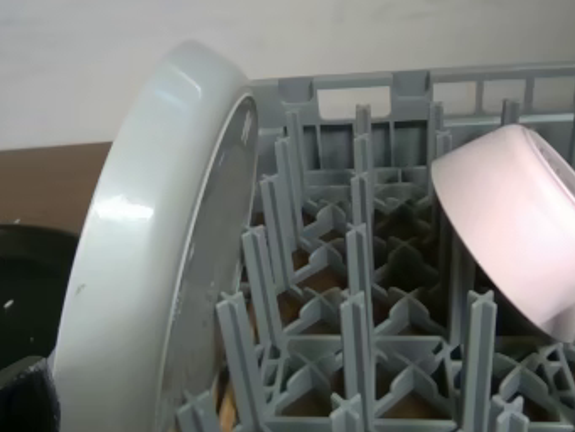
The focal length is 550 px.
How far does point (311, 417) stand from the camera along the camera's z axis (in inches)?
10.85

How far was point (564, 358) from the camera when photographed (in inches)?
11.36

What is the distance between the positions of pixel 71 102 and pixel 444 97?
16.58 inches

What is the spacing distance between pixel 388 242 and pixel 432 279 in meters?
0.043

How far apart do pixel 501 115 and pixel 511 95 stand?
0.138 feet

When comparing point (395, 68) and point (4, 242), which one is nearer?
point (4, 242)

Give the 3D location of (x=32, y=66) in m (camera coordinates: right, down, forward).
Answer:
(-0.286, -0.169, 0.619)

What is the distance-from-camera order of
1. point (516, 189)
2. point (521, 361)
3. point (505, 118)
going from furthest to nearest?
point (505, 118), point (521, 361), point (516, 189)

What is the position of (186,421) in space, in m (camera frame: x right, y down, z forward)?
(-0.035, 0.071, 0.196)

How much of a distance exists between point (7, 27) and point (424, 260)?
516 mm

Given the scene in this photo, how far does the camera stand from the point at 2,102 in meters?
0.644

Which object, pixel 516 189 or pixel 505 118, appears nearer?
pixel 516 189

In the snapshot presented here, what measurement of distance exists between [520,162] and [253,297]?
0.514 feet

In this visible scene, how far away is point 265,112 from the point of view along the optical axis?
47.3 cm

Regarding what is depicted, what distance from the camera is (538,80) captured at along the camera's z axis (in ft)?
1.521

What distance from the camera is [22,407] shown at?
87 mm

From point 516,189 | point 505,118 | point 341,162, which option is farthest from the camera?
point 341,162

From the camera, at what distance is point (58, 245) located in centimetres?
43.2

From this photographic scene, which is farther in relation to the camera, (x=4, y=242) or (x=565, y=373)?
(x=4, y=242)

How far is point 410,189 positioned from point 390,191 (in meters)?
0.017

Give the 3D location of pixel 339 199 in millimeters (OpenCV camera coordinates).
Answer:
(44, -13, 451)

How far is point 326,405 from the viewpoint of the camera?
29.0cm

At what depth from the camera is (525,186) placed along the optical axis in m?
0.261
